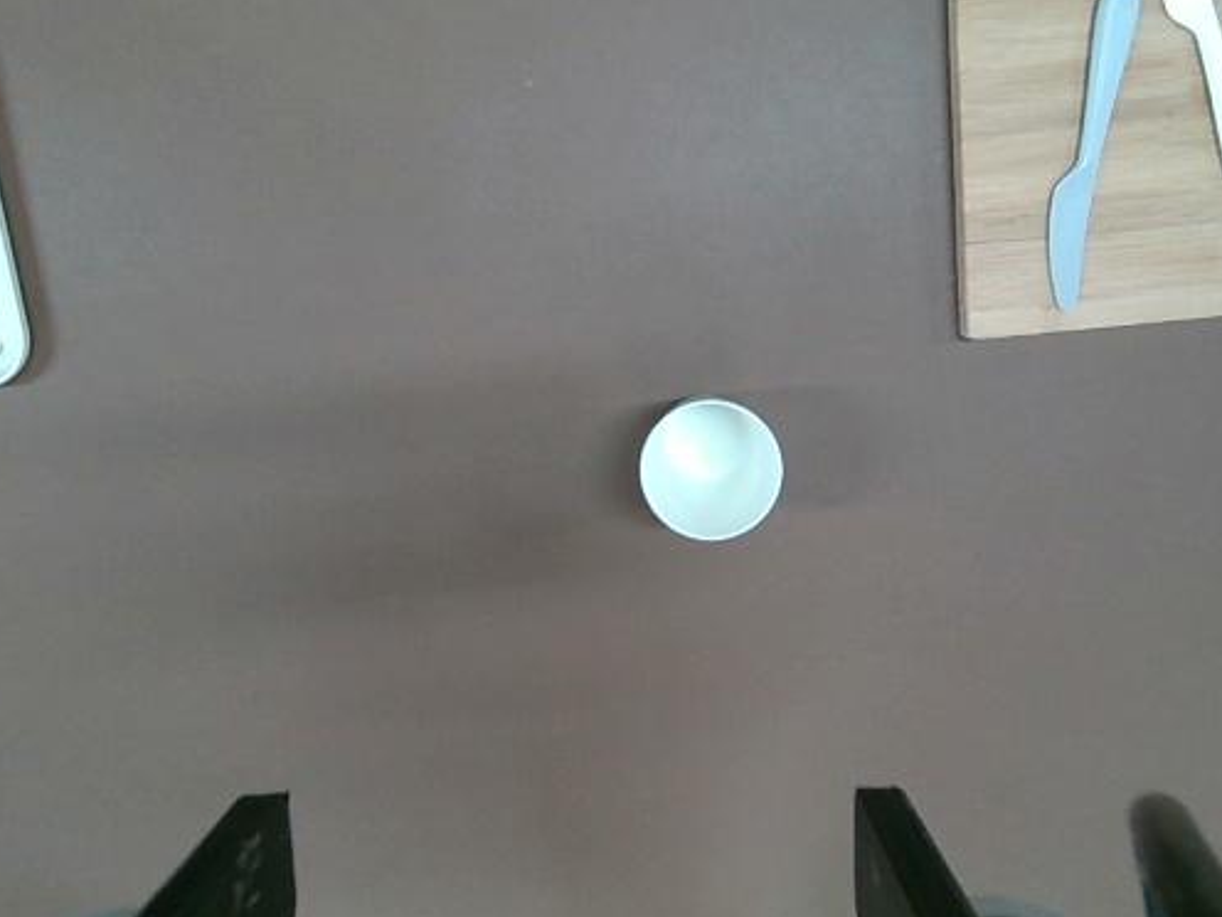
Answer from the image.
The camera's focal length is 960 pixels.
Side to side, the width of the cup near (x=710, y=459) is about 0.078m.
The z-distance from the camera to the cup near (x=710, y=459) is 0.555m.
